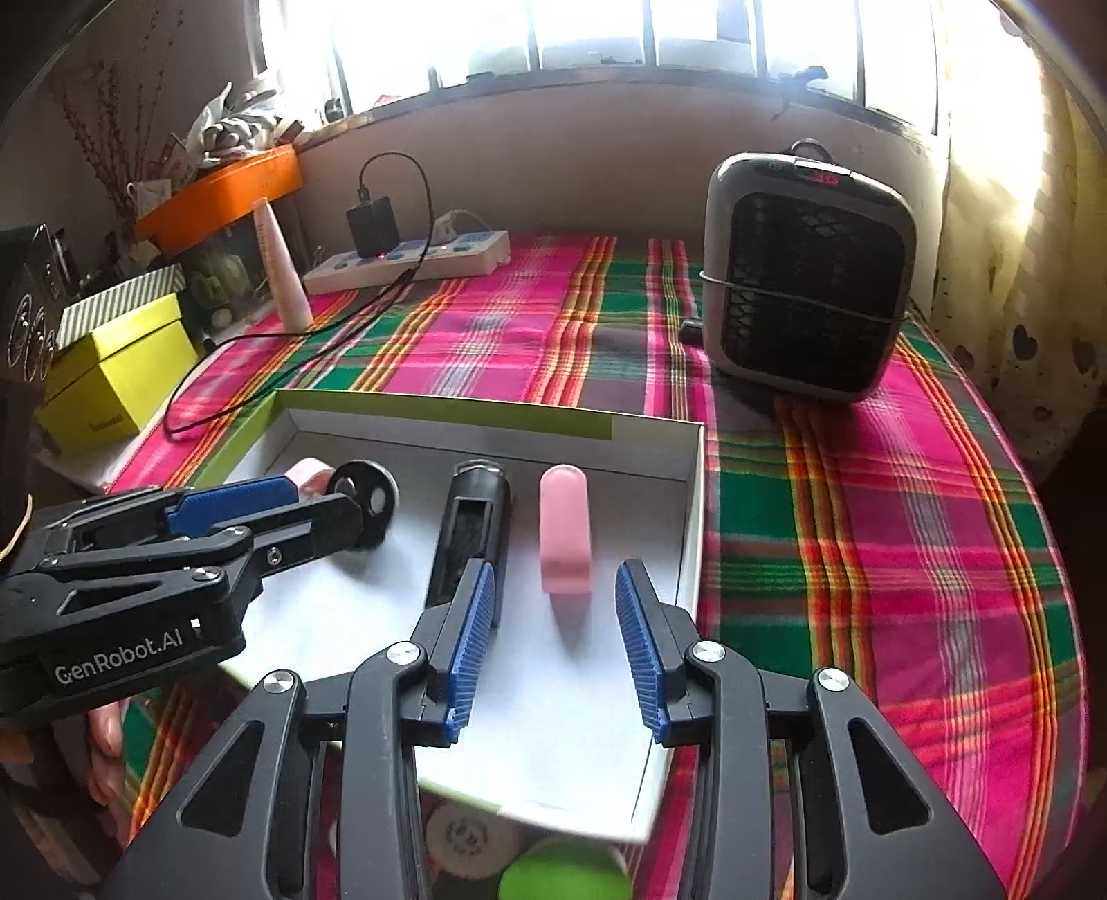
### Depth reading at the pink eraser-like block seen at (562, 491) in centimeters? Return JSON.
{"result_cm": 15.8}

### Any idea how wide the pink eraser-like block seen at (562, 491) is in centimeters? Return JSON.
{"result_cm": 1.8}

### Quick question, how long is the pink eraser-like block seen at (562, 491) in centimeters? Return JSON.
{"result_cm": 4.9}

